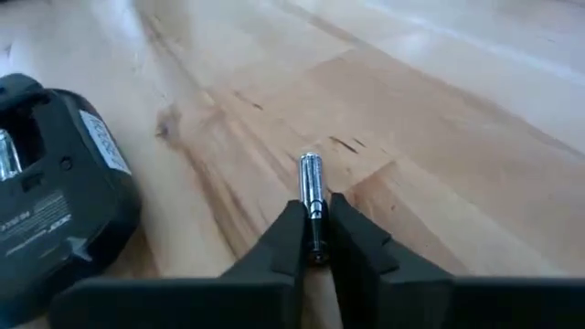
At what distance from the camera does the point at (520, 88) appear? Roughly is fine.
about 128 mm

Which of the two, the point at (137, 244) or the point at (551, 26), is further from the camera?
the point at (551, 26)

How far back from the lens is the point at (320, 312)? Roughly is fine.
about 87 mm

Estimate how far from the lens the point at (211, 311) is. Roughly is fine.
about 35 mm

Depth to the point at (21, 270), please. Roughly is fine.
about 88 mm

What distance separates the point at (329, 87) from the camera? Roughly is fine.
about 145 mm

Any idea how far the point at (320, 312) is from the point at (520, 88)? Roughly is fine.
about 127 mm

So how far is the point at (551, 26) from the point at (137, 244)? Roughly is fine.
about 220 mm

